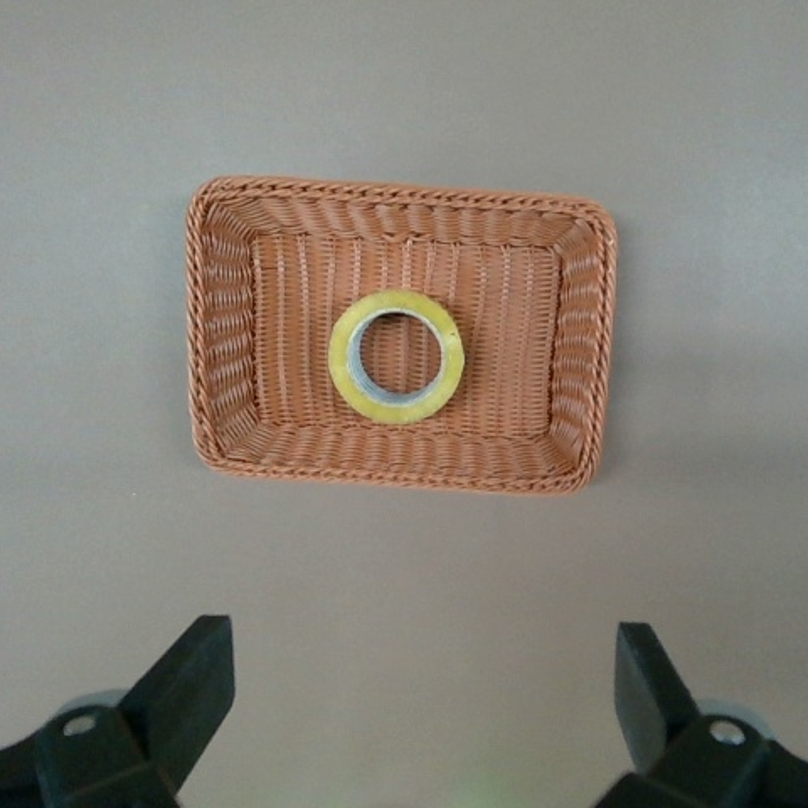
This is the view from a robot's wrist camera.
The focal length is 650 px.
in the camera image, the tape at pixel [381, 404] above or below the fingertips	Above
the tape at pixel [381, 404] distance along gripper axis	405 mm
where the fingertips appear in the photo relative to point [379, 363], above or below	Below
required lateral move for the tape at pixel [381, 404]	Left
